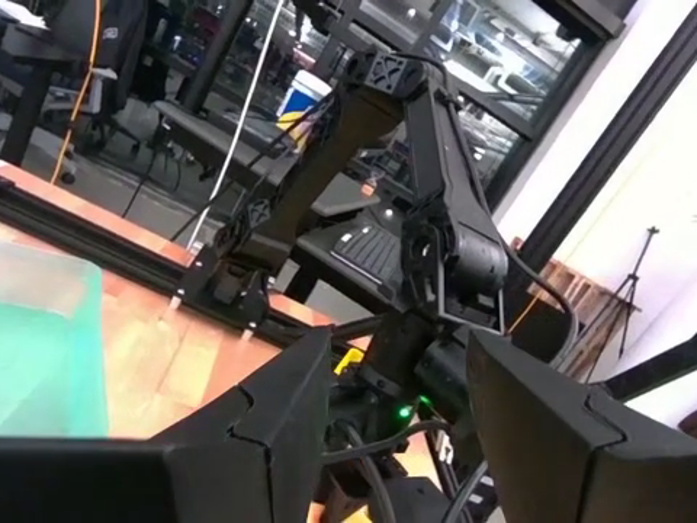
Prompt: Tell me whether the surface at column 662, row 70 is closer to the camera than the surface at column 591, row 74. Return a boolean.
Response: True

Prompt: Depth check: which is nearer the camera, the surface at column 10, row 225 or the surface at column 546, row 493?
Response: The surface at column 546, row 493

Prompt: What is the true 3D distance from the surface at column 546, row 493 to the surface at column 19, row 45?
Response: 83.3 in

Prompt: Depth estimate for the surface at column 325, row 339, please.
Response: 3.9 in

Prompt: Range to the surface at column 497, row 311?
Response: 14.1 in

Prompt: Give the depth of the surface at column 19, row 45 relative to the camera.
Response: 64.6 in

